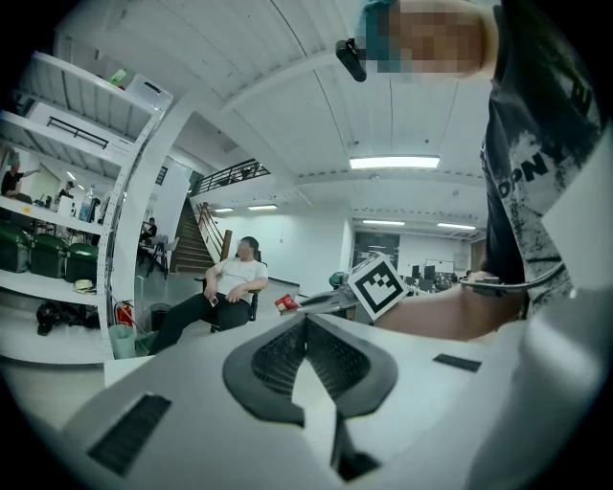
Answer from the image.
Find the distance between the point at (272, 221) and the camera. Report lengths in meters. About 4.78 m
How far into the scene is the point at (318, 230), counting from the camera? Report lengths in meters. About 4.12 m
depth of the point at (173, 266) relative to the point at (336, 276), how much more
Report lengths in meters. About 1.97 m
